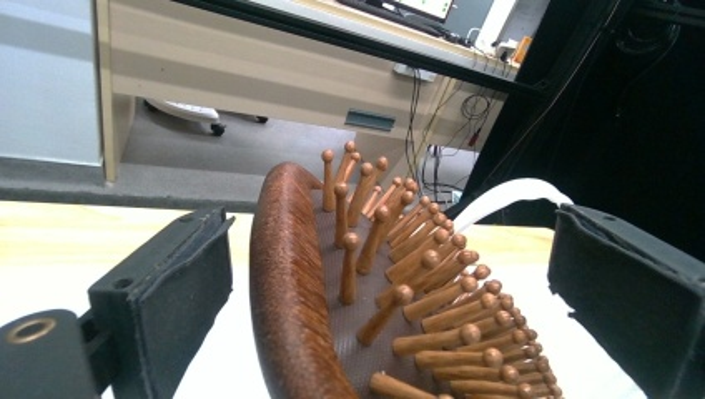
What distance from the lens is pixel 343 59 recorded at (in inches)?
49.44

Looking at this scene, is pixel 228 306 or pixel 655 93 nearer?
pixel 228 306

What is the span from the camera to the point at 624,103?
121.4 cm

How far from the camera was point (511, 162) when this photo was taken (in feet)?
4.364

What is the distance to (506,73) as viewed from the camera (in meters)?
1.511

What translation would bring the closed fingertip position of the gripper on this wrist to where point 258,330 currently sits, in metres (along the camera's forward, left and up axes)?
(-0.055, 0.025, -0.014)

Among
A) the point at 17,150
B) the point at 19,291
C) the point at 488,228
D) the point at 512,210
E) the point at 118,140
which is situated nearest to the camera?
the point at 19,291

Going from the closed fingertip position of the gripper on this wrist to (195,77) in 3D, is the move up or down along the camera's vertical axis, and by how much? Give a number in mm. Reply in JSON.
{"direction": "up", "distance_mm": 399}

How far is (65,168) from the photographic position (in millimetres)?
1149

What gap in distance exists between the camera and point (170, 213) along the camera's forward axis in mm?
325

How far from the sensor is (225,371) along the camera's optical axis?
206 mm

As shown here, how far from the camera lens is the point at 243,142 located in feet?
5.777

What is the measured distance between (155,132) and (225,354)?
163.4 centimetres

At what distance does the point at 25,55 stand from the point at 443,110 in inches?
54.10

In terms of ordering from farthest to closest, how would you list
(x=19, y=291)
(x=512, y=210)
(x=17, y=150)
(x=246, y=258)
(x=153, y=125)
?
(x=153, y=125)
(x=512, y=210)
(x=17, y=150)
(x=246, y=258)
(x=19, y=291)

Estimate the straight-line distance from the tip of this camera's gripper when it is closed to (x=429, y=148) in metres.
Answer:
1.580

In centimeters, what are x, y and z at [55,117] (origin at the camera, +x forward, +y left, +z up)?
(105.8, 88.1, 24.4)

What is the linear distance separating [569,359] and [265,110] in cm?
119.9

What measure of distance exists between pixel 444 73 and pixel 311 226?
109.4 centimetres

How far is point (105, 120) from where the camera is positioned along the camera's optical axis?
1.119m

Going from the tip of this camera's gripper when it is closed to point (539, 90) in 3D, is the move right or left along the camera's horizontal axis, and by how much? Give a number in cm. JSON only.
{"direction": "right", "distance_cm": 61.6}

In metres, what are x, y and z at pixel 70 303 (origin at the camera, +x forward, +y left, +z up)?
(0.210, 0.166, -0.061)

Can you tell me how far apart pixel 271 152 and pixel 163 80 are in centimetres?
68.6

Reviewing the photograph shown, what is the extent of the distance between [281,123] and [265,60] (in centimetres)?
92.4

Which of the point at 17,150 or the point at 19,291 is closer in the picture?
the point at 19,291

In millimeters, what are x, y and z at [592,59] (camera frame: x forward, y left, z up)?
(1149, -768, 452)
